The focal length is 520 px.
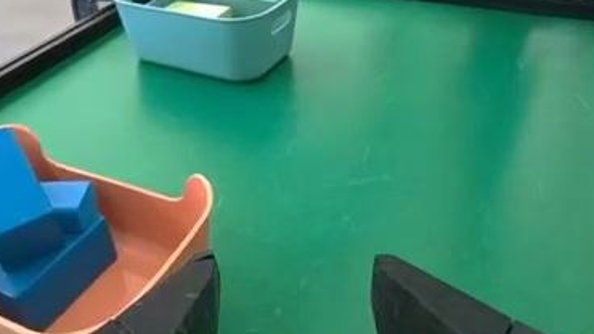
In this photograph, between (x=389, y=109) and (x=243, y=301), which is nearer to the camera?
(x=243, y=301)

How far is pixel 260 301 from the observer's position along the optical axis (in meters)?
0.256

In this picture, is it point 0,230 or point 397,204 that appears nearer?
point 0,230

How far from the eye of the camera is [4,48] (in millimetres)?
2539

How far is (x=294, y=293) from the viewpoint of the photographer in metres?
0.261

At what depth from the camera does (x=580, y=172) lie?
1.103ft

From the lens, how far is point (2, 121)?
39.7 centimetres

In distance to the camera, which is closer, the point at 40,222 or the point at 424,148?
the point at 40,222

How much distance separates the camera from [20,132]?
27.6 cm

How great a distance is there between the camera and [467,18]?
52.9 centimetres

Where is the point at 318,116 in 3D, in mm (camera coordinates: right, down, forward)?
(15, -37, 392)

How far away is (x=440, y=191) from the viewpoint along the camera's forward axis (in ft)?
1.060

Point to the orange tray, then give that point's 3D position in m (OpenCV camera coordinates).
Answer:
(140, 252), at (-0.085, 0.047, 0.275)

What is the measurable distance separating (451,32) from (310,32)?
13.1 centimetres

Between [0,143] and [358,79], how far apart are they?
28.3cm

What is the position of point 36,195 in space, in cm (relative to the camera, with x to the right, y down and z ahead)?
(-11.9, 1.3, 22.6)

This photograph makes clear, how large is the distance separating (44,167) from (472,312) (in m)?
0.265

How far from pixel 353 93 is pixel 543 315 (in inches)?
8.71
